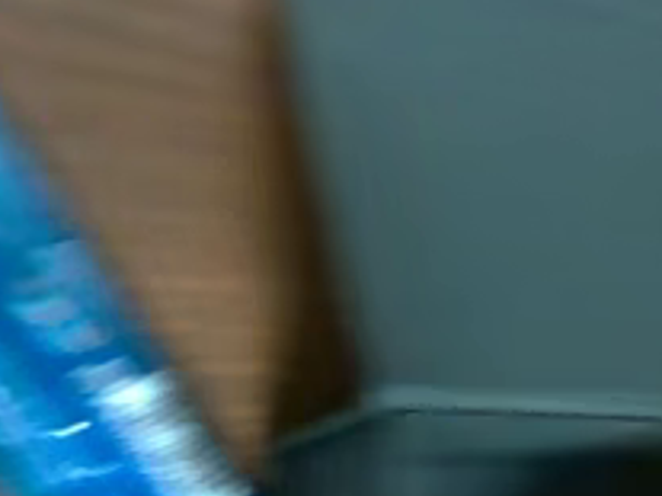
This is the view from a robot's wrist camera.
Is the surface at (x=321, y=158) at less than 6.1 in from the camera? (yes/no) no
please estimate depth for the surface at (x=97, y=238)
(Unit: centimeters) 28.8 cm
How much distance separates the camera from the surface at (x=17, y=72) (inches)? 11.5 in
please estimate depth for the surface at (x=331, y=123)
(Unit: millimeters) 274 mm
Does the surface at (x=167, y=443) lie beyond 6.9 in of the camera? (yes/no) yes
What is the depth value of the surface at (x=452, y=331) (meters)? 0.238 m
